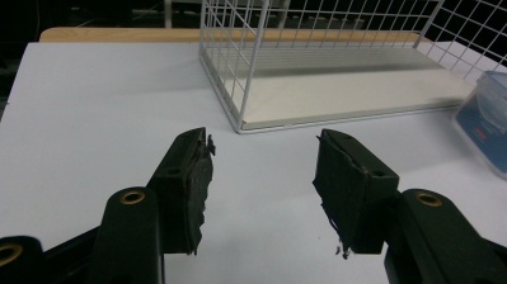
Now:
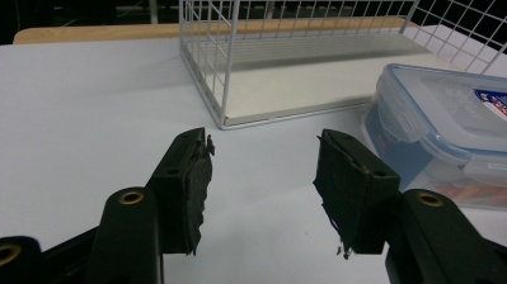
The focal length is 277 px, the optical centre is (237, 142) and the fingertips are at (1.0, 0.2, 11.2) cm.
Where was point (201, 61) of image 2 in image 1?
[221, 66]
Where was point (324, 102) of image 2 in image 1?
[339, 111]
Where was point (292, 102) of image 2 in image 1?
[308, 110]
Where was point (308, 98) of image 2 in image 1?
[324, 107]
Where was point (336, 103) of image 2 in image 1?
[350, 113]
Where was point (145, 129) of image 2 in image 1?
[163, 130]
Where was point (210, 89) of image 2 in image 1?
[228, 93]
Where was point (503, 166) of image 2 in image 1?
out of view
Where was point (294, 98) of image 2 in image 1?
[310, 106]
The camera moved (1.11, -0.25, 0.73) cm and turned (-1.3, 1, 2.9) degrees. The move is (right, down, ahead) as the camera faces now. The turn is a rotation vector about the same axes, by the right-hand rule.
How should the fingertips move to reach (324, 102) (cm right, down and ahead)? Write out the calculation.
Match in image 1: (339, 111)
Lens distortion: small
Corrected for the turn = (339, 111) rotated by (1.3, -1, -2.9) degrees = (332, 100)
Parallax in x = 332 − 324 = 8 px, too small to triangulate
Depth ≈ 30.3 cm
Right of the camera = (x − centre x) × depth ÷ focal length = (324 − 237) × 30.3 ÷ 277 = 9.5 cm
Down from the camera = (y − centre y) × depth ÷ focal length = (102 − 142) × 30.3 ÷ 277 = -4.4 cm
From the fingertips = (right, down, depth) − fingertips = (9.5, -4.4, 30.3) − (1.0, 0.2, 11.2) = (8.5, -4.6, 19.1) cm
Between the fingers? no
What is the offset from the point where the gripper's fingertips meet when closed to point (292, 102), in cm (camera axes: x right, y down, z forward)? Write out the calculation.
Match in image 1: (308, 110)
Lens distortion: small
Corrected for the turn = (308, 110) rotated by (1.3, -1, -2.9) degrees = (301, 100)
Parallax in x = 301 − 292 = 9 px, too small to triangulate
Depth ≈ 29.5 cm
Right of the camera = (x − centre x) × depth ÷ focal length = (292 − 237) × 29.5 ÷ 277 = 5.9 cm
Down from the camera = (y − centre y) × depth ÷ focal length = (102 − 142) × 29.5 ÷ 277 = -4.3 cm
From the fingertips = (right, down, depth) − fingertips = (5.9, -4.3, 29.5) − (1.0, 0.2, 11.2) = (4.9, -4.5, 18.3) cm
Between the fingers? no
